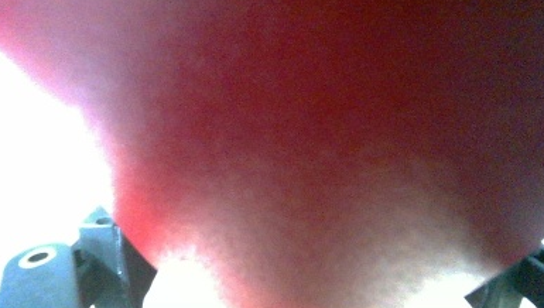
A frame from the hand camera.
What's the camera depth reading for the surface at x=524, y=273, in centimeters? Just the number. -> 7.2
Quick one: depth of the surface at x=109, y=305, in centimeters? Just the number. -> 7.8
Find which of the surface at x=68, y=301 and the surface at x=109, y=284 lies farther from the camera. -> surface at x=109, y=284
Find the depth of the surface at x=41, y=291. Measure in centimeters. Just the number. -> 5.6
